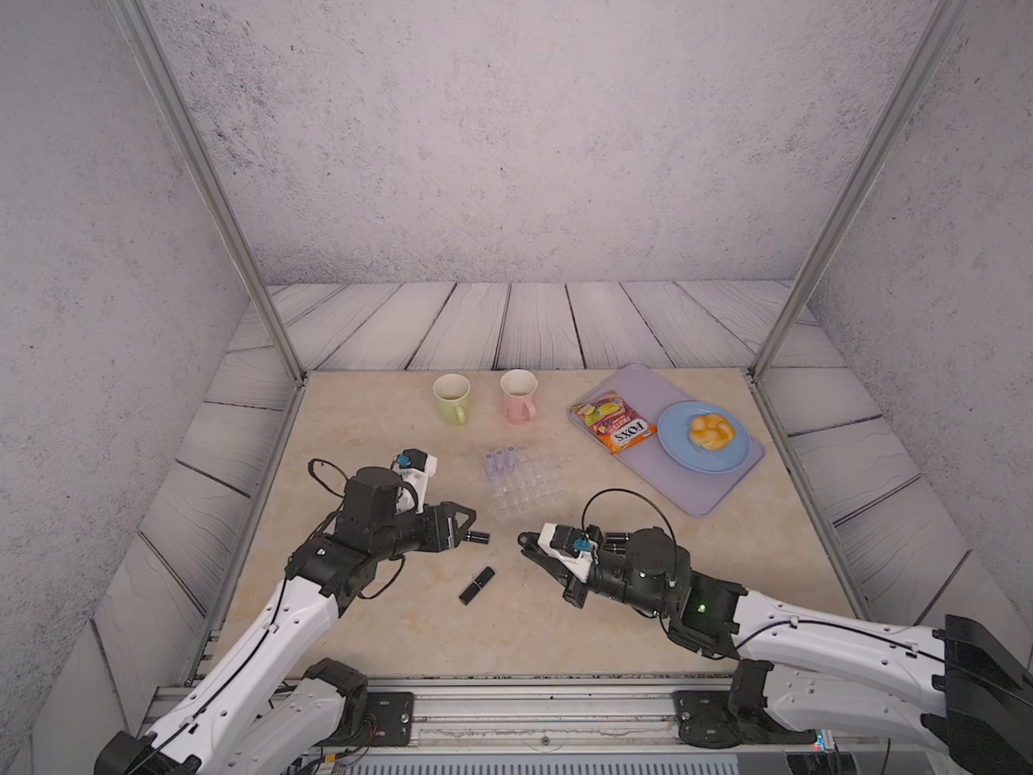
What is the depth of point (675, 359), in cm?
124.9
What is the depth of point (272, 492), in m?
1.020
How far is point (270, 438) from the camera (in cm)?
116.2
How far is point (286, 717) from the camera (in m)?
0.565
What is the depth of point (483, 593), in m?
0.874
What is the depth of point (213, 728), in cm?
41.5
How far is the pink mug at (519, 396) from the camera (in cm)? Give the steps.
Real size ≈ 12.8 cm
Opposite edges: (519, 368), (519, 425)
Size in the image = 425 - 368 = 57 px
Focal length ≈ 490 px
Distance = focal length · real size / size in the image = 490 · 12.8 / 57 = 110.0 cm
